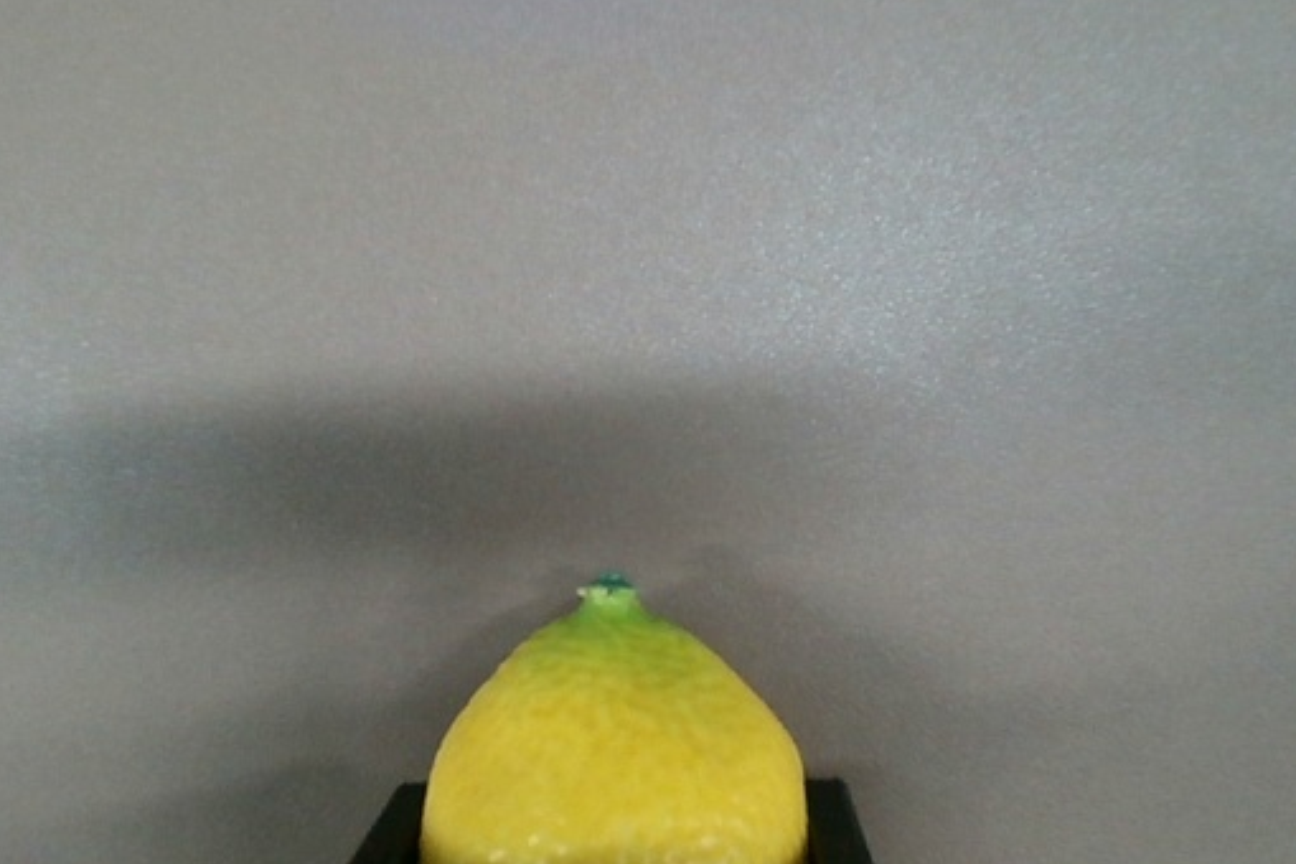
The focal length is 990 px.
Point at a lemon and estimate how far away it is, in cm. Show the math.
Location: (616, 789)
Edge pixels: (426, 820), (805, 827)
Size in the image = √((805 − 426)² + (827 − 820)²) = 379 px
Real size ≈ 5.1 cm
Depth = focal length × real size / size in the image = 990 × 5.1 / 379 = 13.3 cm
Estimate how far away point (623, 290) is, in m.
0.161
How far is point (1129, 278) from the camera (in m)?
0.161
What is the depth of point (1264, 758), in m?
0.169
